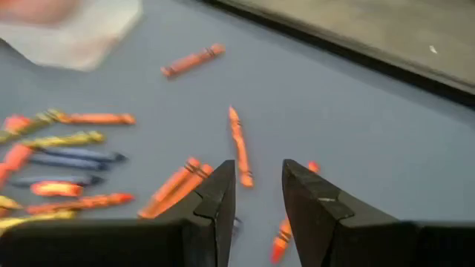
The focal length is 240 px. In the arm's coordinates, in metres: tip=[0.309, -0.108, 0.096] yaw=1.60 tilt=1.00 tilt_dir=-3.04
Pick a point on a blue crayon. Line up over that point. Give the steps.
Blue crayon: at (40, 159)
Spot straight below the gripper: (262, 234)
Gap right in the picture ≈ -0.223 m
Gap up in the picture ≈ 0.074 m
Picture right, in the arm's axes = (cos(yaw), sin(yaw)) = (cos(1.60), sin(1.60)) = (-0.029, 1.000)
Picture up, in the arm's axes = (-sin(yaw), cos(yaw)) = (-1.000, -0.029)
Move = gap right · picture right + gap up · picture up = -0.223 · (-0.029, 1.000) + 0.074 · (-1.000, -0.029) = (-0.068, -0.225) m
New position = tip + move = (0.309, -0.108) + (-0.068, -0.225) = (0.241, -0.333) m
Distance to move = √((-0.068)² + (-0.225)²) = 0.235 m
Lined up before moving (within 0.02 m)? 0.235 ≥ 0.02, so no
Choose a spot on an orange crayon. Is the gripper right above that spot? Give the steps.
Orange crayon: at (179, 181)
Spot straight below the gripper: (262, 234)
Gap right in the picture ≈ -0.074 m
Gap up in the picture ≈ 0.045 m
Picture right, in the arm's axes = (cos(yaw), sin(yaw)) = (cos(1.60), sin(1.60)) = (-0.029, 1.000)
Picture up, in the arm's axes = (-sin(yaw), cos(yaw)) = (-1.000, -0.029)
Move = gap right · picture right + gap up · picture up = -0.074 · (-0.029, 1.000) + 0.045 · (-1.000, -0.029) = (-0.043, -0.075) m
New position = tip + move = (0.309, -0.108) + (-0.043, -0.075) = (0.266, -0.183) m
Distance to move = √((-0.043)² + (-0.075)²) = 0.086 m
Lined up (within 0.02 m)? 0.086 ≥ 0.02, so no
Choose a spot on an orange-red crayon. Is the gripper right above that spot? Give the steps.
Orange-red crayon: at (195, 59)
Spot straight below the gripper: (262, 234)
Gap right in the picture ≈ -0.078 m
Gap up in the picture ≈ 0.223 m
Picture right, in the arm's axes = (cos(yaw), sin(yaw)) = (cos(1.60), sin(1.60)) = (-0.029, 1.000)
Picture up, in the arm's axes = (-sin(yaw), cos(yaw)) = (-1.000, -0.029)
Move = gap right · picture right + gap up · picture up = -0.078 · (-0.029, 1.000) + 0.223 · (-1.000, -0.029) = (-0.221, -0.084) m
New position = tip + move = (0.309, -0.108) + (-0.221, -0.084) = (0.088, -0.192) m
Distance to move = √((-0.221)² + (-0.084)²) = 0.236 m
Lined up (within 0.02 m)? 0.236 ≥ 0.02, so no
